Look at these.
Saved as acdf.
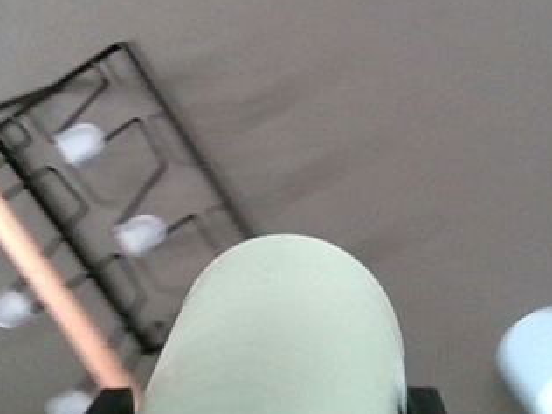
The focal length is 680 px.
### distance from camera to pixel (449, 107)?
51.6 cm

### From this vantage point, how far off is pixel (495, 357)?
57.8 cm

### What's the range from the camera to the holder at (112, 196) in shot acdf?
55.3 cm

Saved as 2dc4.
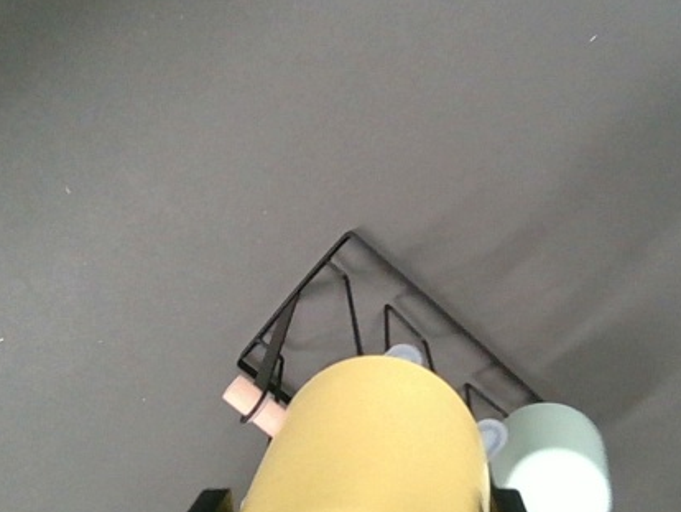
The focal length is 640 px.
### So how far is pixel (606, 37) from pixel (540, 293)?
18.1 cm

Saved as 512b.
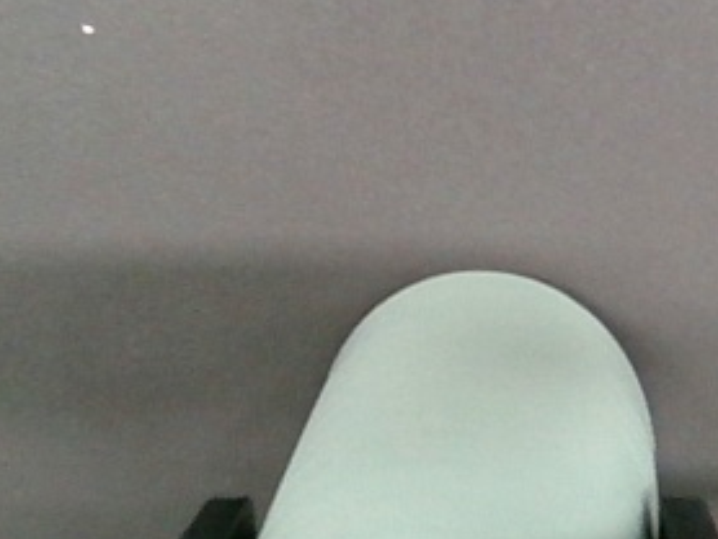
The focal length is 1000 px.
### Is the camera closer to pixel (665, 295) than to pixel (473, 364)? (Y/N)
N

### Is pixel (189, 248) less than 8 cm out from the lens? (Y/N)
N

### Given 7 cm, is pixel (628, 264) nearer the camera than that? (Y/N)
N

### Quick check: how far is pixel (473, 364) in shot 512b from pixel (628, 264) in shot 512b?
4.6 cm

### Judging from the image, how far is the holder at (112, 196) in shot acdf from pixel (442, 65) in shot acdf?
28.1 cm

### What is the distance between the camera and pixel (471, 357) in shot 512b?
16.2 cm

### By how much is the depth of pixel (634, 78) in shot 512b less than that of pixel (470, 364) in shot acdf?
40.2 cm

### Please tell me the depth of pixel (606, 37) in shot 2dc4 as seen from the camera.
42.0 cm

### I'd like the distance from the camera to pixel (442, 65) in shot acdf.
50.7 cm

